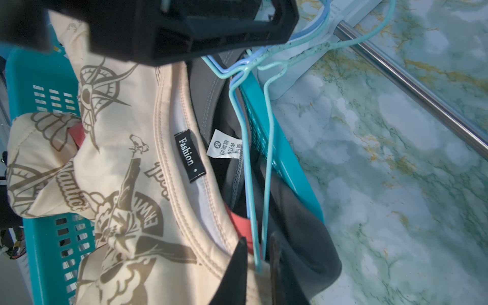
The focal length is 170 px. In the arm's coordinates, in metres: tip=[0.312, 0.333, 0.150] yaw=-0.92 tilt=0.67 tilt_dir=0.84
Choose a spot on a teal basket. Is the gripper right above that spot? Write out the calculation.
Teal basket: at (53, 269)
Where the gripper would land: (257, 240)
Offset right in the picture ≈ -0.196 m
Offset up in the picture ≈ -0.042 m
Picture right, in the arm's axes = (cos(yaw), sin(yaw)) = (cos(-0.92), sin(-0.92)) = (0.606, -0.796)
Picture up, in the arm's axes = (-sin(yaw), cos(yaw)) = (0.796, 0.606)
Move = offset right × picture right + offset up × picture up = -0.196 × (0.606, -0.796) + (-0.042) × (0.796, 0.606) = (-0.152, 0.131) m
Goal = tip + move = (0.312, 0.333) + (-0.152, 0.131) = (0.160, 0.464) m
Distance to move = √((-0.152)² + 0.131²) = 0.201 m
Lined up (within 0.02 m)? 0.201 ≥ 0.02, so no
